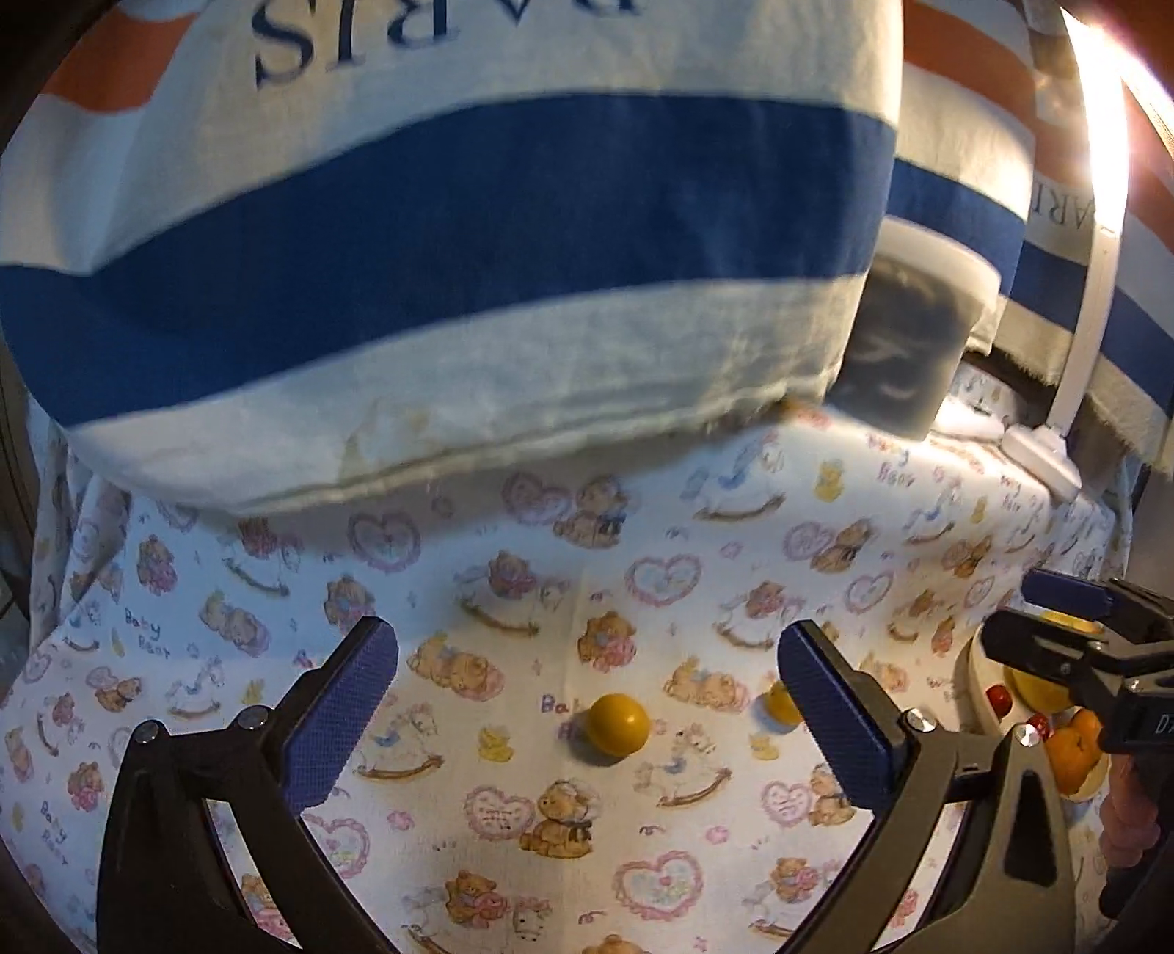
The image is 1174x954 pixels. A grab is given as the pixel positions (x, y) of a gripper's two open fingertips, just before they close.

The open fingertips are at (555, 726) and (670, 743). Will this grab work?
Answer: Yes

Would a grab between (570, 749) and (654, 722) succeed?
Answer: Yes

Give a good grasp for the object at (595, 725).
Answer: [[563, 715], [664, 752]]

